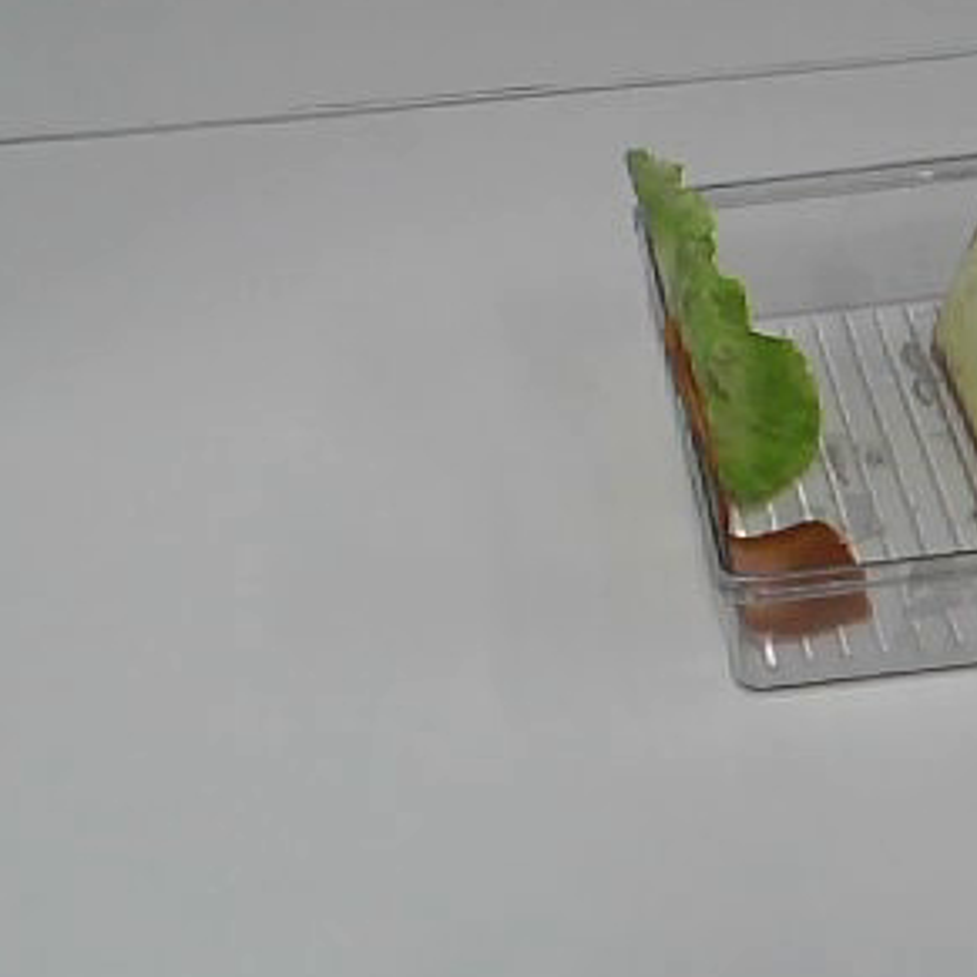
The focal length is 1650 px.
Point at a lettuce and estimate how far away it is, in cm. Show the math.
Position in the image: (757, 381)
Edges: (694, 192), (783, 484)
Size in the image = sqrt((783 - 694)^2 + (484 - 192)^2) = 305 px
Actual size: about 9.1 cm
Depth = focal length * actual size / size in the image = 1650 * 9.1 / 305 = 49.2 cm
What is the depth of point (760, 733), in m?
0.47
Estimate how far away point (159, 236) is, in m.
0.64
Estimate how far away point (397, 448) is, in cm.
55.1
